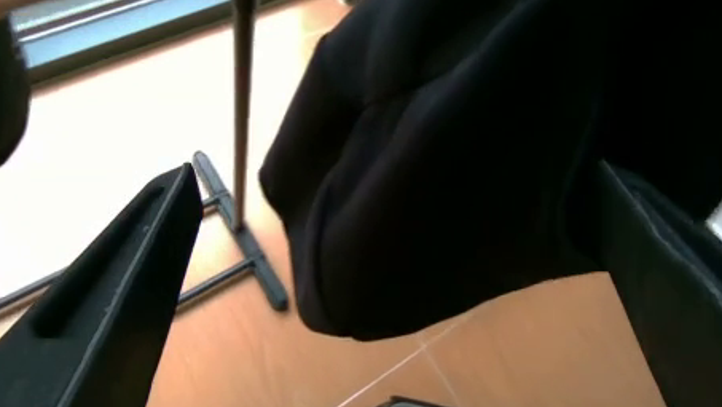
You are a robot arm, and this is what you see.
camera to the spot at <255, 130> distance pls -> Roughly 1.26 meters
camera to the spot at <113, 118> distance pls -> Roughly 1.19 meters
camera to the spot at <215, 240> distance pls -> Roughly 1.13 meters
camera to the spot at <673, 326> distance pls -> Roughly 0.12 meters
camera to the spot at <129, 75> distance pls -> Roughly 1.24 meters
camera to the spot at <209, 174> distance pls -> Roughly 1.17 meters
